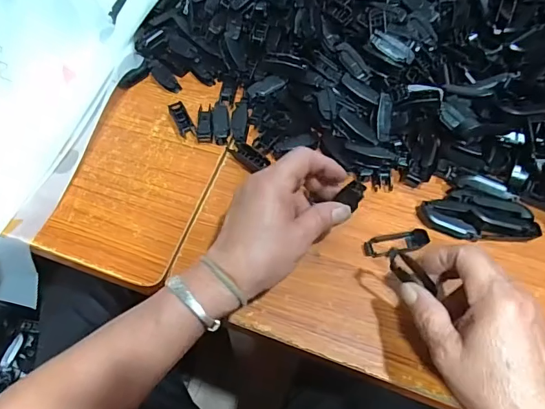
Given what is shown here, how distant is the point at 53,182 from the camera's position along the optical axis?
0.43 metres

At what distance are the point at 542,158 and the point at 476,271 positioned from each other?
0.580 feet

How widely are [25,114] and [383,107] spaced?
388 mm

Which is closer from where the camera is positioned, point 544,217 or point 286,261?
point 286,261

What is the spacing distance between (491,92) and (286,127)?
0.21 m

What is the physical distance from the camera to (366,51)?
442 mm

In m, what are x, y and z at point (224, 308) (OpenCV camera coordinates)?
(-0.035, 0.075, 0.302)

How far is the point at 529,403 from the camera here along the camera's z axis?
10.03 inches

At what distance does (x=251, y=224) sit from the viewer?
0.31 metres

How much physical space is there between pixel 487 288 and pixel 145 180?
1.051 ft

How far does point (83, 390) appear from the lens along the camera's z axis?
26.5cm

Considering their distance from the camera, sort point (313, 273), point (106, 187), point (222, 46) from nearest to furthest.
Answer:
point (313, 273), point (106, 187), point (222, 46)

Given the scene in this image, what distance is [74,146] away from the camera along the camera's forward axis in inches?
17.37

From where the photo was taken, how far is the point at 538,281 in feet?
1.29

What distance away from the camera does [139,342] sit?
282mm

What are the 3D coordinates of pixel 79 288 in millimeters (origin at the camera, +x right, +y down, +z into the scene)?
(-244, 107, 516)

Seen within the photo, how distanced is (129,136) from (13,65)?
0.14 m

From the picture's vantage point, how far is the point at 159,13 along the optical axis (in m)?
0.51

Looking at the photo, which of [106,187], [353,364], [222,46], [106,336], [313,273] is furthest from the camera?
[222,46]

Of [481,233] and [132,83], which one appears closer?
[481,233]

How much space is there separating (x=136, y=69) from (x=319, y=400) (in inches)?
16.58

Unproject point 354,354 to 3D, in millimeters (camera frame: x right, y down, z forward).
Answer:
(67, 124, 355)

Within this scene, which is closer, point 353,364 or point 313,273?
point 353,364
